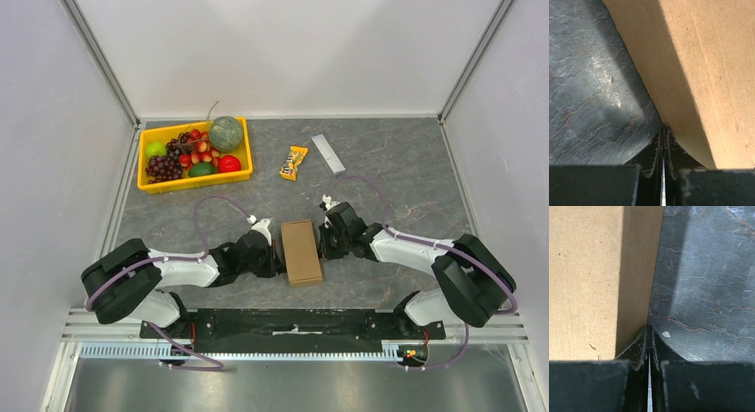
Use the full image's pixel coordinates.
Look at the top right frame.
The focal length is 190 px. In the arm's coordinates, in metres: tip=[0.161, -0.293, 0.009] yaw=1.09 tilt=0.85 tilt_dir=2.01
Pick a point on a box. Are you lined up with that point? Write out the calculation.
Box: pixel (711, 64)
Where the gripper would land, going straight down: (663, 133)
Error right in the picture ≈ -0.003 m
Error up in the picture ≈ 0.053 m
Picture right, in the arm's axes = (cos(yaw), sin(yaw)) = (cos(1.09), sin(1.09)) = (0.462, 0.887)
Picture up, in the arm's axes = (-sin(yaw), cos(yaw)) = (-0.887, 0.462)
Move = error right × picture right + error up × picture up = -0.003 × (0.462, 0.887) + 0.053 × (-0.887, 0.462) = (-0.048, 0.022) m
Goal = tip + move = (0.161, -0.293) + (-0.048, 0.022) = (0.113, -0.271) m
Distance to move = √((-0.048)² + 0.022²) = 0.053 m
Lined up (within 0.02 m)? 0.053 ≥ 0.02, so no
